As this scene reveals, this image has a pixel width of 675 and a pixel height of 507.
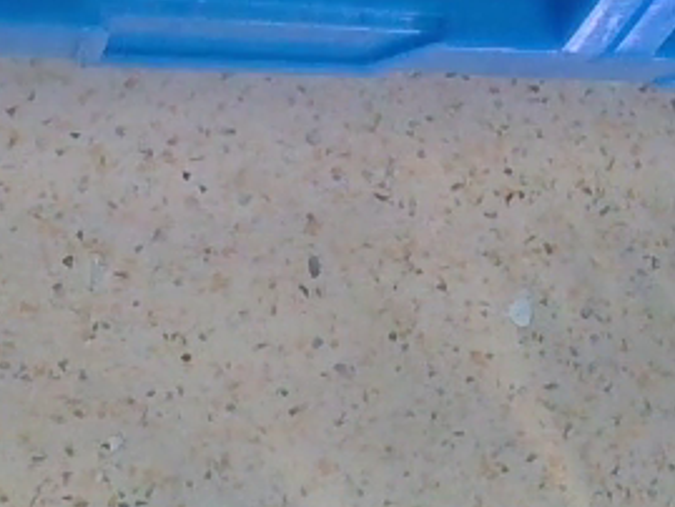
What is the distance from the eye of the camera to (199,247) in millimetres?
245

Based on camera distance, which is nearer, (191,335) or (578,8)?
(578,8)

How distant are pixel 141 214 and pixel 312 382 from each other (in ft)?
0.206

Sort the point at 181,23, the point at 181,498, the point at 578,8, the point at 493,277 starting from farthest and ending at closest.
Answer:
the point at 493,277 > the point at 181,498 > the point at 578,8 > the point at 181,23

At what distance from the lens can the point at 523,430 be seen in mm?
284

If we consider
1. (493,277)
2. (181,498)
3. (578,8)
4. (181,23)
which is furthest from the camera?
(493,277)

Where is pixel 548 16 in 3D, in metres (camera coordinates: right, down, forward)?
(0.045, -0.052, 0.220)

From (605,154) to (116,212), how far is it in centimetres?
14.5

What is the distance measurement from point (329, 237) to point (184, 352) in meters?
0.049

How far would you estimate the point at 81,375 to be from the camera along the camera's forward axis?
23.3 centimetres

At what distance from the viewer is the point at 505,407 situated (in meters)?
0.282

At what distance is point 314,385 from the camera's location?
0.847 ft

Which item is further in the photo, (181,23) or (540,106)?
(540,106)

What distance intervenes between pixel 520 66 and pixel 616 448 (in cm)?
12.4

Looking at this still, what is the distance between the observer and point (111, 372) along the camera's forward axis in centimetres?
23.6

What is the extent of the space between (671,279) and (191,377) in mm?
149

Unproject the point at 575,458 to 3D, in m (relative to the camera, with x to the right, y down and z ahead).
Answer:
(0.066, 0.058, 0.291)

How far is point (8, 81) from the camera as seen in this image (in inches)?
8.90

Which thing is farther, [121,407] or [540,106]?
[540,106]

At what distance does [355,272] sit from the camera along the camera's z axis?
0.263 m

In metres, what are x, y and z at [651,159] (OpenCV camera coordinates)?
(0.091, -0.028, 0.303)

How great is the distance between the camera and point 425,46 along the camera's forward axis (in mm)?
212

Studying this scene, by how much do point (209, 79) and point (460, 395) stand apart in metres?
0.110
